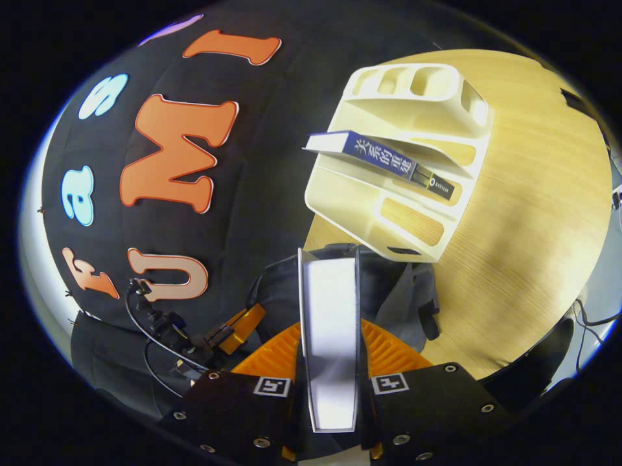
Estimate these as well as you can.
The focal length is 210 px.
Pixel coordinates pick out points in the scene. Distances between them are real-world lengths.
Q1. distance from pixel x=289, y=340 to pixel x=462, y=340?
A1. Approx. 39.1 cm

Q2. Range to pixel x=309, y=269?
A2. Approx. 10.8 cm

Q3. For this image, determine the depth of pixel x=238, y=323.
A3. Approx. 29.6 cm

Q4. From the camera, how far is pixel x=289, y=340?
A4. Approx. 10.7 cm

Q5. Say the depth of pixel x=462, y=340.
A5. Approx. 27.6 cm

